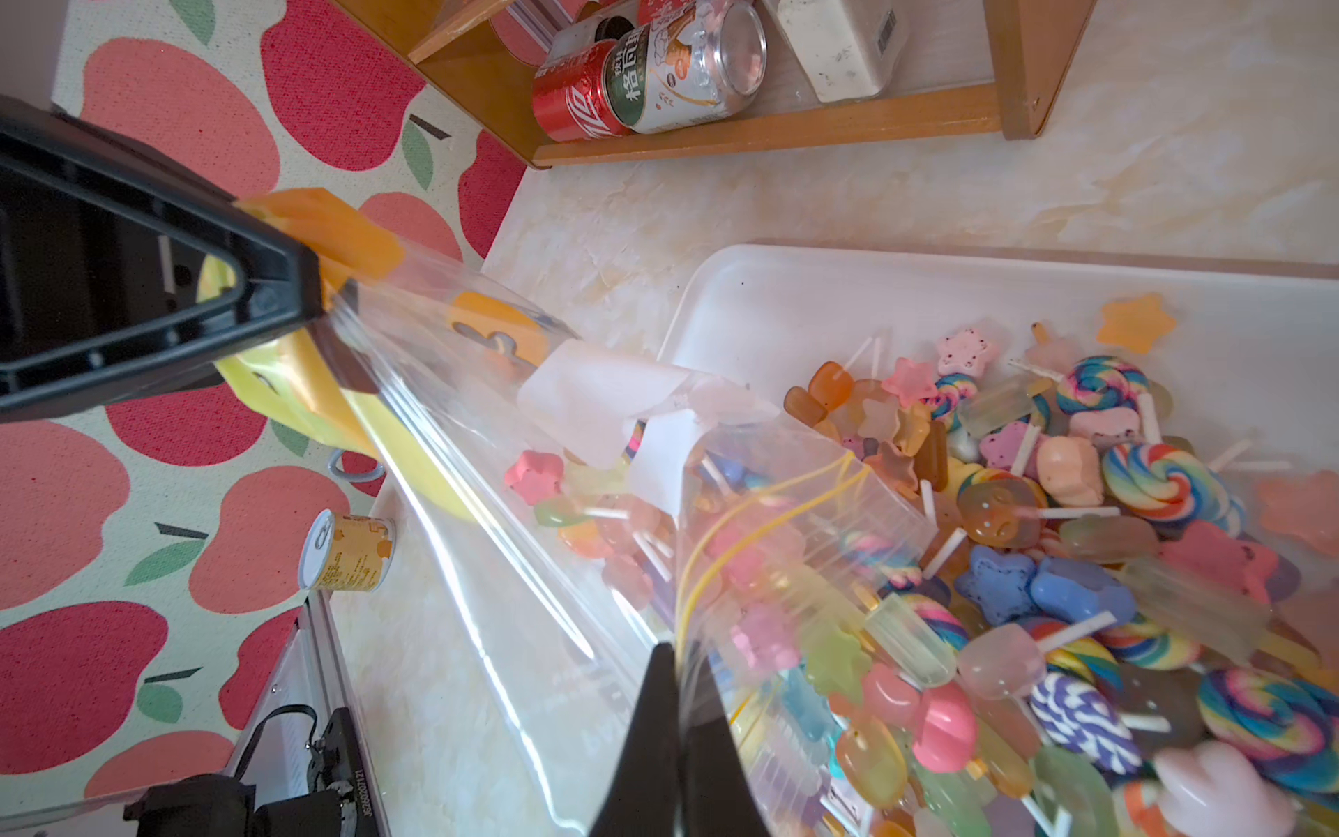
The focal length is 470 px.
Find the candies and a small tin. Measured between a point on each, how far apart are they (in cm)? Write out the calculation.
Candies: pixel (1086, 471), depth ≈ 14.9 cm
Small tin: pixel (347, 552), depth ≈ 47.4 cm
Offset across the image ≈ 47.7 cm
Depth offset = 47.4 − 14.9 = 32.5 cm
Distance = √(offset across the image² + depth offset²) = √(47.7² + 32.5²) = 57.7 cm
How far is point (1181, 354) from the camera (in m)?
0.166
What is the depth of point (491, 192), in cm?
61.2
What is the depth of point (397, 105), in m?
0.527
